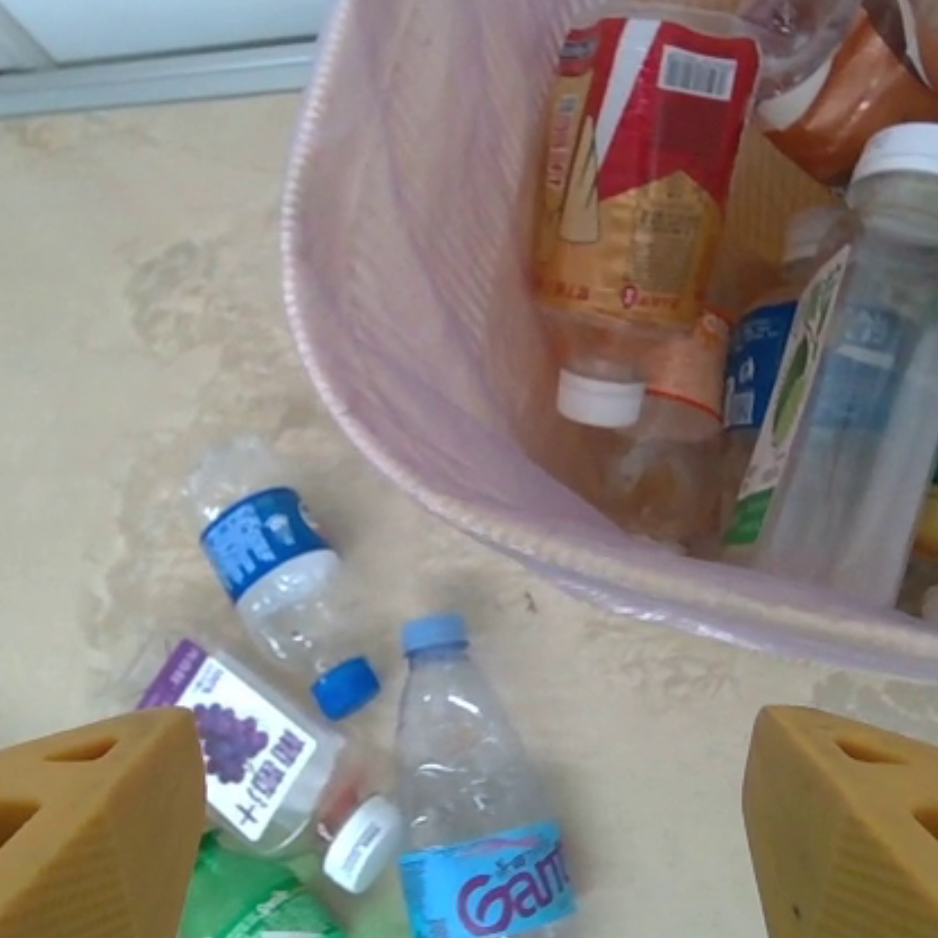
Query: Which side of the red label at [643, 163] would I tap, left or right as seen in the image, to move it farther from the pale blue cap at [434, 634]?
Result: left
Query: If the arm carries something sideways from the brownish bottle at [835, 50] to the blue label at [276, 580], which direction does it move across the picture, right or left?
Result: left
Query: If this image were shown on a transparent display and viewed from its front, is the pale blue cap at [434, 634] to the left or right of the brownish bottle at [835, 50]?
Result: left
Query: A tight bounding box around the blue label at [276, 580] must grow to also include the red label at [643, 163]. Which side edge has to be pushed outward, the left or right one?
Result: right
